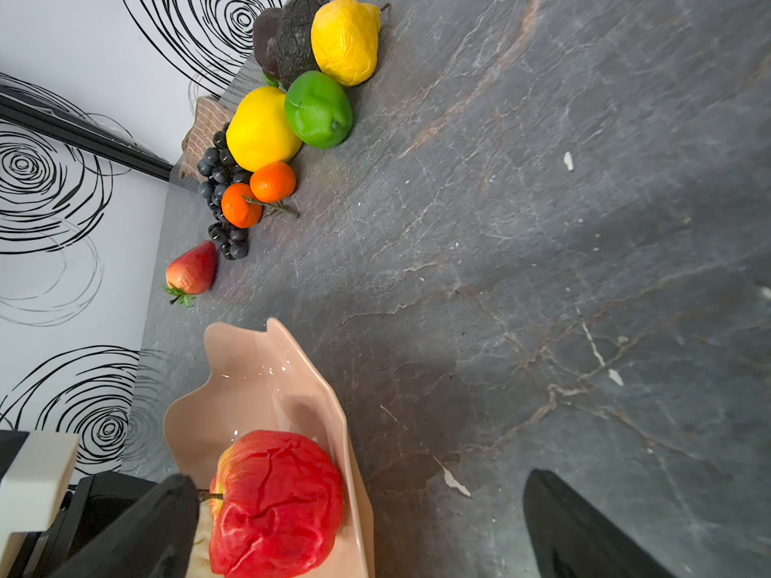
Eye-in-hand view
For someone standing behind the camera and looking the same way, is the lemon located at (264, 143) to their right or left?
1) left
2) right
1
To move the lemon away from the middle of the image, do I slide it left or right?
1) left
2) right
1
